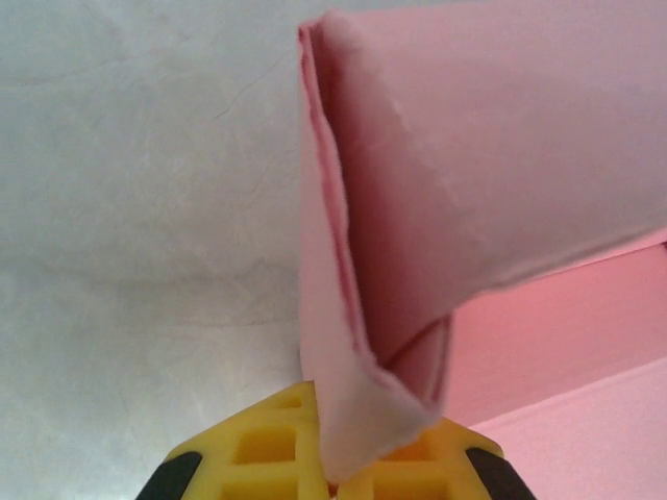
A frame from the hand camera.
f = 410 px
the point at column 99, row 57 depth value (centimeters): 11
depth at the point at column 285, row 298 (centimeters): 13
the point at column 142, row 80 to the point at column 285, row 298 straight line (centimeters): 7
